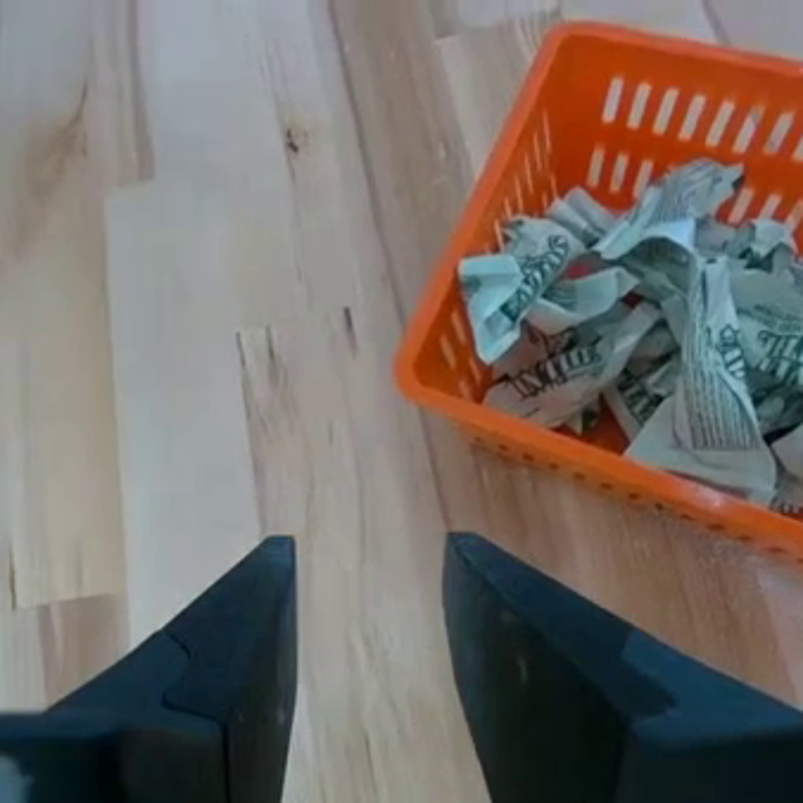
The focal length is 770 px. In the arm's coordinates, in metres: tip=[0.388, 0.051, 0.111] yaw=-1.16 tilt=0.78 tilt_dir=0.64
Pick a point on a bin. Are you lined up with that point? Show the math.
Bin: at (540, 440)
Spot straight below the gripper: (437, 663)
Error right in the picture ≈ 0.029 m
Error up in the picture ≈ 0.039 m
Picture right, in the arm's axes = (cos(yaw), sin(yaw)) = (cos(-1.16), sin(-1.16)) = (0.399, -0.917)
Picture up, in the arm's axes = (-sin(yaw), cos(yaw)) = (0.917, 0.399)
Move = error right · picture right + error up · picture up = 0.029 · (0.399, -0.917) + 0.039 · (0.917, 0.399) = (0.047, -0.011) m
New position = tip + move = (0.388, 0.051) + (0.047, -0.011) = (0.435, 0.040) m
Distance to move = √(0.047² + (-0.011)²) = 0.048 m
Lined up (within 0.02 m)? 0.048 ≥ 0.02, so no
